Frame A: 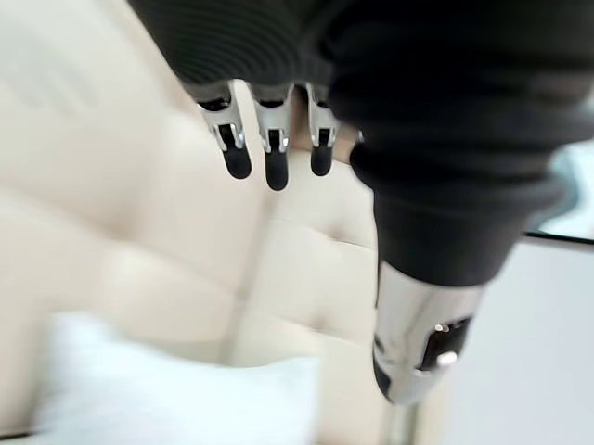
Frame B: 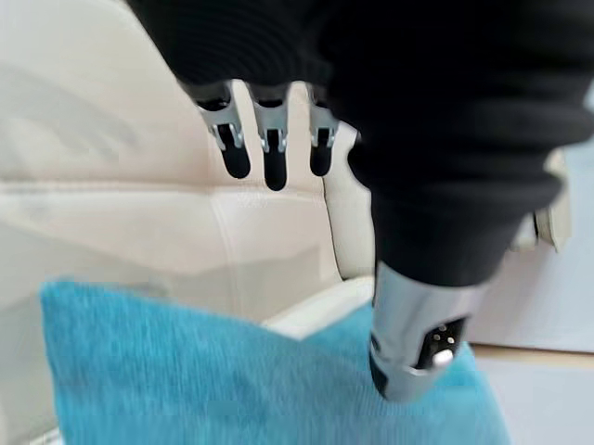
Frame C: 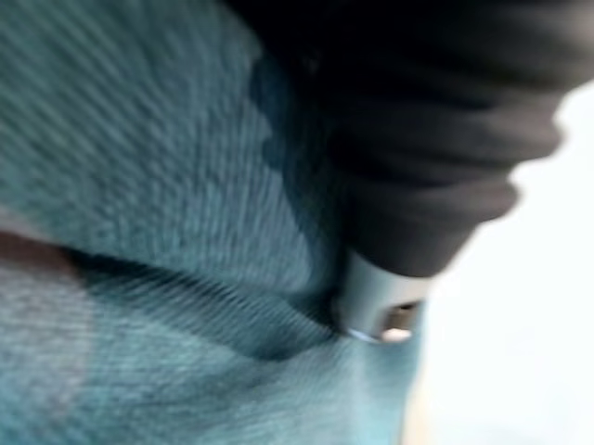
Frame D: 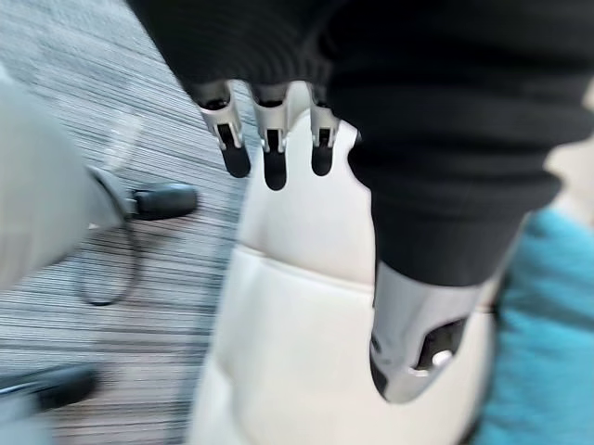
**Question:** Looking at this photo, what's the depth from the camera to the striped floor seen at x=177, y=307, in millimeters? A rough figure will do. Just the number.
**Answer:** 553

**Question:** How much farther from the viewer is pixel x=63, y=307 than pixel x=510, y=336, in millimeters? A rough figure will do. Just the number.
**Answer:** 150

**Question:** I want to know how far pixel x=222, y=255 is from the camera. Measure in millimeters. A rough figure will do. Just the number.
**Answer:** 582

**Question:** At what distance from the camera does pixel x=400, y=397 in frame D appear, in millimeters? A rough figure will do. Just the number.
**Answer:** 88

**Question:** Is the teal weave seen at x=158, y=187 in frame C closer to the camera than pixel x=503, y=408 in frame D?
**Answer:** yes

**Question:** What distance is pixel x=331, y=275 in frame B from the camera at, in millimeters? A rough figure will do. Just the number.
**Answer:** 529

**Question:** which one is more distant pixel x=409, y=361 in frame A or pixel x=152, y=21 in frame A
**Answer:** pixel x=409, y=361 in frame A

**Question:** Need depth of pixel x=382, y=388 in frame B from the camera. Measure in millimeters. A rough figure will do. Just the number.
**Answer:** 78

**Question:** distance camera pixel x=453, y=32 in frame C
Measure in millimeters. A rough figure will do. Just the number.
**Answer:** 65

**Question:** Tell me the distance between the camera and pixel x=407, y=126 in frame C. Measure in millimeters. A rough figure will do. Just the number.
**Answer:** 75

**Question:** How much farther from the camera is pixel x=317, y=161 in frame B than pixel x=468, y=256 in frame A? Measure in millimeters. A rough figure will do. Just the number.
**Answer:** 113

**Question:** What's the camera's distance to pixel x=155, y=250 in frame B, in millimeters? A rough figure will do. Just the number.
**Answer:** 243

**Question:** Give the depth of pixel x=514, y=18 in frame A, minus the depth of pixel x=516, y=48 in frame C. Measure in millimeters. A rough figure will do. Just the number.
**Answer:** -20

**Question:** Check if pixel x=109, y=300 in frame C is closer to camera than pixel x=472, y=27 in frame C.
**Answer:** no

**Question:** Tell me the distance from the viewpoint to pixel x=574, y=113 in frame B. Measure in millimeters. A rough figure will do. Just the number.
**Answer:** 49

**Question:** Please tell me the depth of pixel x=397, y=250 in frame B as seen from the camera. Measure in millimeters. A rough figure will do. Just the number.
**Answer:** 66

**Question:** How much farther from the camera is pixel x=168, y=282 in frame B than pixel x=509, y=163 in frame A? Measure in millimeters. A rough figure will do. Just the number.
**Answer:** 193

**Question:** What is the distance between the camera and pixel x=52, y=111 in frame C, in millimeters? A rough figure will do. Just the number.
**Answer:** 65

